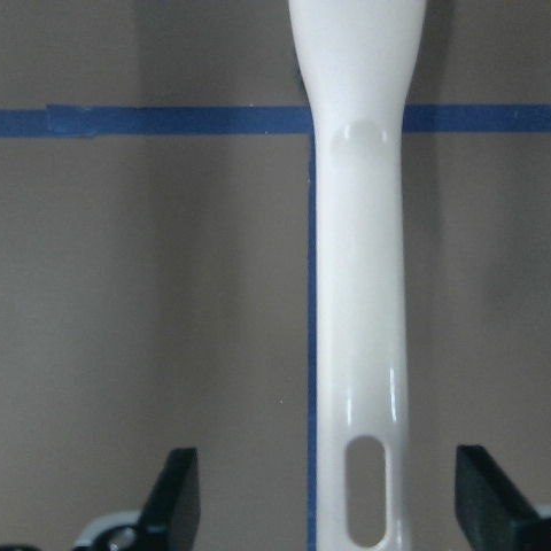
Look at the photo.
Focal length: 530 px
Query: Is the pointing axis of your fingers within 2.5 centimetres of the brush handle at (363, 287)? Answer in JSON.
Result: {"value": false}
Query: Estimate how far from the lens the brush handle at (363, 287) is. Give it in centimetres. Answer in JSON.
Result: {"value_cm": 15.8}
